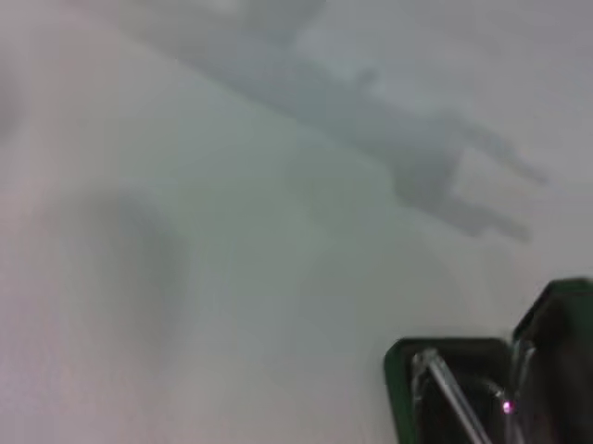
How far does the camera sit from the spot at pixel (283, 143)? I'd say 33 centimeters.
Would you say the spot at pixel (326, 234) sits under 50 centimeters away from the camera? yes
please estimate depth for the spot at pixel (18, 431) 21 centimeters, roughly.
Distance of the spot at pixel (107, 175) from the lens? Maybe 29 centimeters.
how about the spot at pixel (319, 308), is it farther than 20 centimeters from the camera yes
